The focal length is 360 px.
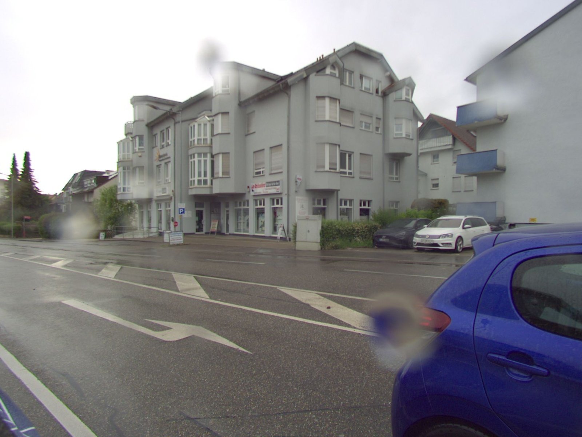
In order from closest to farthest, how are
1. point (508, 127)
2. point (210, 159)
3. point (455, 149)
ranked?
1. point (508, 127)
2. point (210, 159)
3. point (455, 149)

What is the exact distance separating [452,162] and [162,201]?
29379mm

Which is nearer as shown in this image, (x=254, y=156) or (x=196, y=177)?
(x=254, y=156)

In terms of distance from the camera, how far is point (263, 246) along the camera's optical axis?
1996 cm

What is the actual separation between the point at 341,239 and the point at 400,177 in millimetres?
13696

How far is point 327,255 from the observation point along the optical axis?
16746mm

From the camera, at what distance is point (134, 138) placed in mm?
33122

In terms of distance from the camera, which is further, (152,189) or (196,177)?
(152,189)

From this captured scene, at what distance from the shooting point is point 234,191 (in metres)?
25.5

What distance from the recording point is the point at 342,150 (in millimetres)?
24772

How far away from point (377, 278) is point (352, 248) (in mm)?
8364

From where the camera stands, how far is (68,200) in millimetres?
76132

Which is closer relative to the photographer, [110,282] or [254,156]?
[110,282]

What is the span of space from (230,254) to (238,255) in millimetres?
848

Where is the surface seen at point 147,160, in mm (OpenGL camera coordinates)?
(-12921, 5114, -32462)

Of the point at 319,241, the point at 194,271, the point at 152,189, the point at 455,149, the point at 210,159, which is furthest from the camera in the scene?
the point at 455,149

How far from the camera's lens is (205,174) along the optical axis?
2730 centimetres

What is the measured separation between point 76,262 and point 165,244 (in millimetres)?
10400

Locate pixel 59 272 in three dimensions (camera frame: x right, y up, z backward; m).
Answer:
(-7.11, -1.63, -11.03)

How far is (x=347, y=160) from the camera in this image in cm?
2525

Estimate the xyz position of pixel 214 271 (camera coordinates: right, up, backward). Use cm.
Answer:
(-230, -153, -1090)

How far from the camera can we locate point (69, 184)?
76227mm

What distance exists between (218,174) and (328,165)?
8166mm
